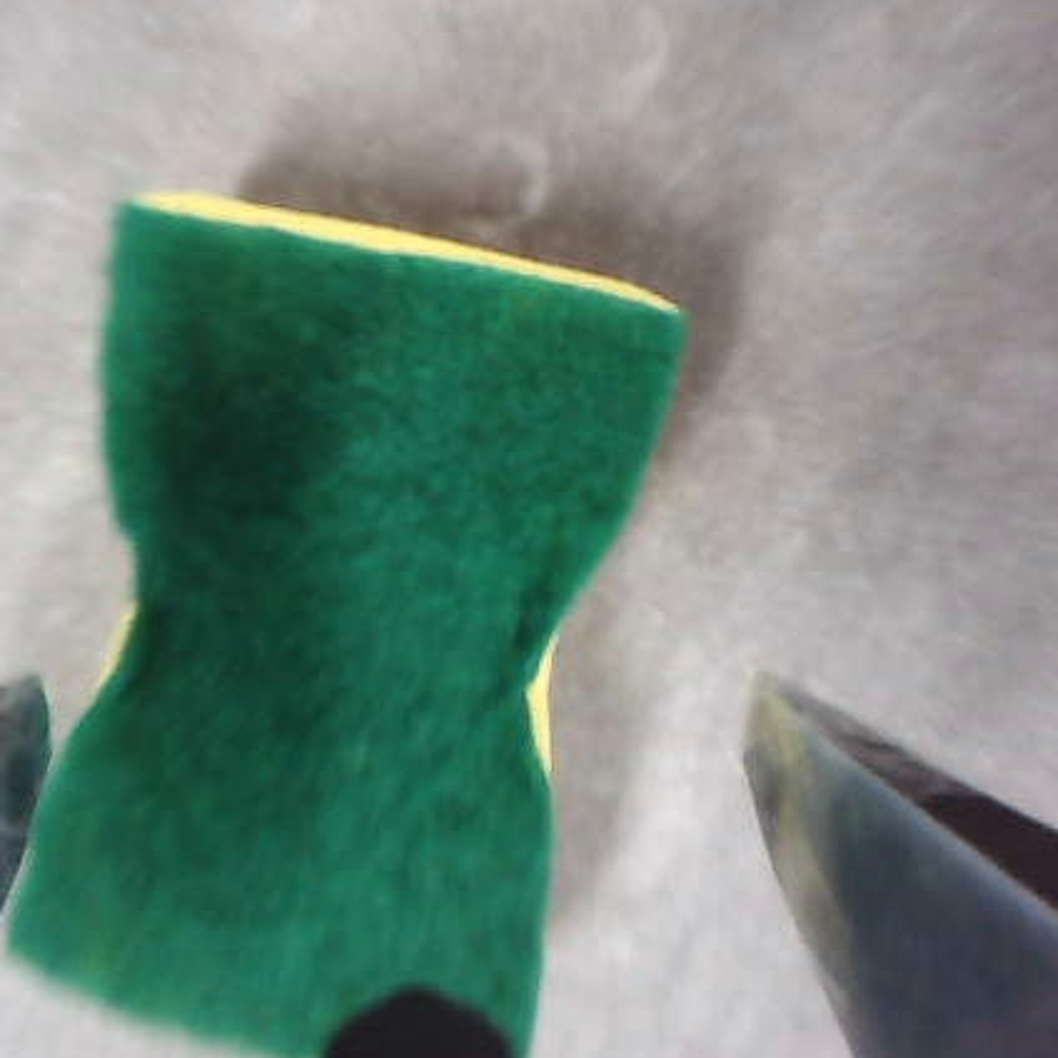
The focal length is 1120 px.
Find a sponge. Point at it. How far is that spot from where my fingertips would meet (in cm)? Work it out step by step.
Where the fingertips would meet: at (398, 705), depth ≈ 13.4 cm
Sponge: at (358, 645), depth ≈ 13.1 cm
Forward = object depth − fingertip depth = 13.1 − 13.4 = -0.3 cm
Right of the fingertips ≈ -0.5 cm
Down from the fingertips ≈ -0.8 cm
Distance = √(forward² + right² + down²) = √((-0.3)² + (-0.5)² + (-0.8)²) = 1.0 cm
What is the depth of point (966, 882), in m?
0.091
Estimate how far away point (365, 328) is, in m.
0.124
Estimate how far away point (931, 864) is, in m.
0.096
